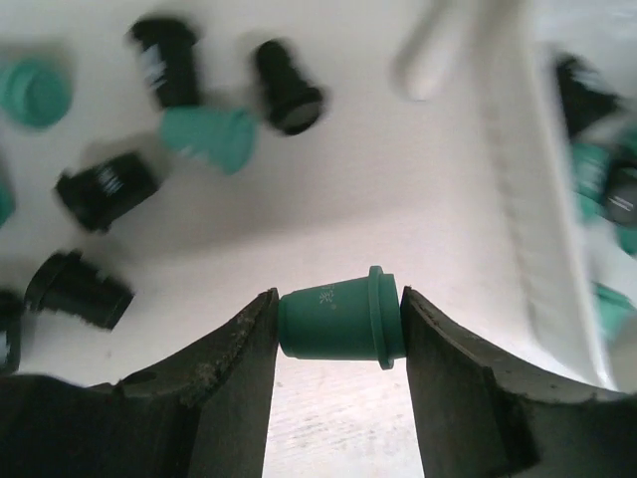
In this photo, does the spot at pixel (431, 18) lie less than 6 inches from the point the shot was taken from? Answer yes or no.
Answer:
no
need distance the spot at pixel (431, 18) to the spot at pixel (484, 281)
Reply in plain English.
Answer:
A straight line from the spot at pixel (431, 18) to the spot at pixel (484, 281) would be 6.4 inches long.
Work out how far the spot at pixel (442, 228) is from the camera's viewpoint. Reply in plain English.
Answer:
The z-distance from the camera to the spot at pixel (442, 228) is 9.3 inches.
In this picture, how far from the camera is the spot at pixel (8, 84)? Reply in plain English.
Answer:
From the look of it, the spot at pixel (8, 84) is 7.2 inches from the camera.
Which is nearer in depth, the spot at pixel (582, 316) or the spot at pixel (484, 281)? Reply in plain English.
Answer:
Between the spot at pixel (582, 316) and the spot at pixel (484, 281), the one that comes first in depth is the spot at pixel (582, 316).
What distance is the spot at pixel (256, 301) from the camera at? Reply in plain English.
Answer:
From where the picture was taken, the spot at pixel (256, 301) is about 5.0 inches away.
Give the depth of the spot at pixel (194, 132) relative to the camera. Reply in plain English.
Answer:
The z-distance from the camera to the spot at pixel (194, 132) is 7.7 inches.
